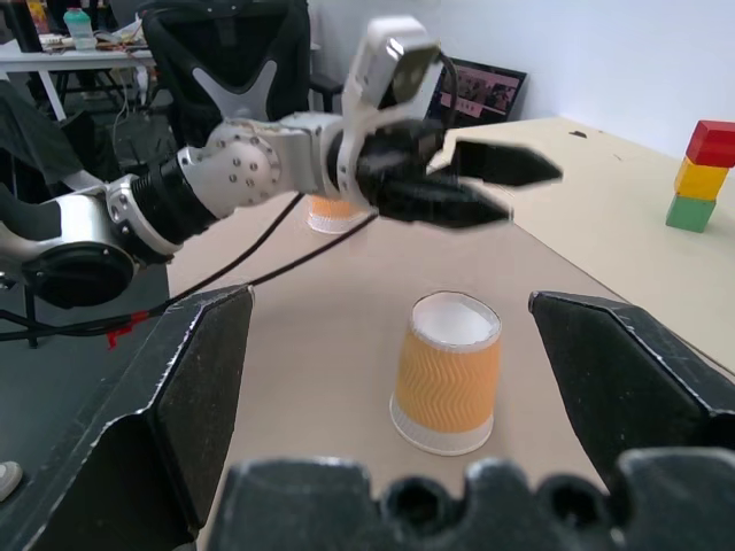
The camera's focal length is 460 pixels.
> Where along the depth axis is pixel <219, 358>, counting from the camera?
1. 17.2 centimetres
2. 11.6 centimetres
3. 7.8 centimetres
3
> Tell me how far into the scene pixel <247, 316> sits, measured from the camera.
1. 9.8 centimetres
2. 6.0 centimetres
1
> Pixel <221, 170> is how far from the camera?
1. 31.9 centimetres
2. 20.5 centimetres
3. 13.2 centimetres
1
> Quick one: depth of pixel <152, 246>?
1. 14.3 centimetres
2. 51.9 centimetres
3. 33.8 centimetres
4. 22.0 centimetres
3
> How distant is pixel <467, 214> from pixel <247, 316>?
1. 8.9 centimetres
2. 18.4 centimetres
2
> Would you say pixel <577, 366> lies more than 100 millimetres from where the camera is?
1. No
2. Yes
1
